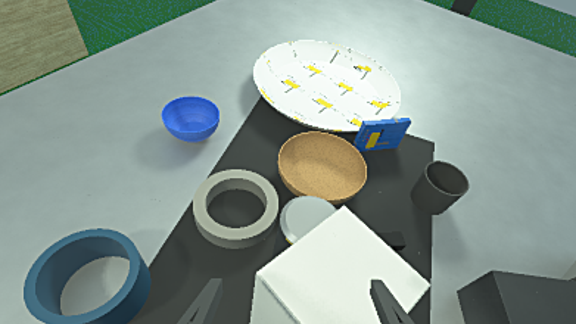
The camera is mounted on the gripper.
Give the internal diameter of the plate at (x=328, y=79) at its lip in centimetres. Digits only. 26.8
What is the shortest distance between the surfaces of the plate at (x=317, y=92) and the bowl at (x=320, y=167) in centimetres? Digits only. 1.2
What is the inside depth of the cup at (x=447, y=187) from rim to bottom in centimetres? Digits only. 4.9
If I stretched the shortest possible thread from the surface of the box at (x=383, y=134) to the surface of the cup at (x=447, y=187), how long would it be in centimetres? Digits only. 7.7
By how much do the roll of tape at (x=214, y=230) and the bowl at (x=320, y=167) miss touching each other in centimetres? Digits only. 1.6
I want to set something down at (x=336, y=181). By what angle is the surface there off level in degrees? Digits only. 1
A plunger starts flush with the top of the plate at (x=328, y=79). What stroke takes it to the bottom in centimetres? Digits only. 2.8
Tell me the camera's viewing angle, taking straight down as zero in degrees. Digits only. 43
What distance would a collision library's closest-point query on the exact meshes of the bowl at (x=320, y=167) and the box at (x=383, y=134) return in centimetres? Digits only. 2.7
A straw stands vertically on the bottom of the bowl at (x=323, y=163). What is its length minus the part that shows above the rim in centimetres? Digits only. 3.1
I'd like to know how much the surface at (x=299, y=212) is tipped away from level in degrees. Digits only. 0
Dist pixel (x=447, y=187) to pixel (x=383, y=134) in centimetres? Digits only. 12.4
